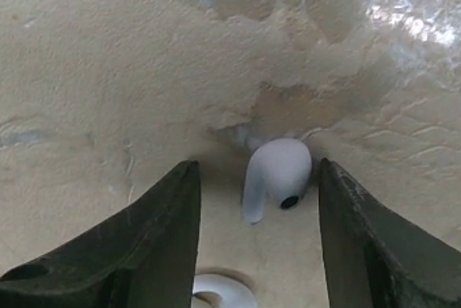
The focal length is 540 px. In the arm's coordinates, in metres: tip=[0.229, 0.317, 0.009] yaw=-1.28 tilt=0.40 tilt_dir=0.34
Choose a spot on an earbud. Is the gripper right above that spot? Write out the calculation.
Earbud: pixel (278, 167)
Going straight down, the gripper lands at: (259, 172)
Error right in the image ≈ 0.006 m
Error up in the image ≈ 0.005 m
Image right, in the arm's axes = (cos(yaw), sin(yaw)) = (cos(-1.28), sin(-1.28)) = (0.287, -0.958)
Image up, in the arm's axes = (-sin(yaw), cos(yaw)) = (0.958, 0.287)
Move = error right × image right + error up × image up = 0.006 × (0.287, -0.958) + 0.005 × (0.958, 0.287) = (0.007, -0.004) m
Goal = tip + move = (0.229, 0.317) + (0.007, -0.004) = (0.236, 0.313) m
Length of the move = √(0.007² + (-0.004)²) = 0.008 m
Lined up (within 0.02 m)? 0.008 < 0.02, so yes
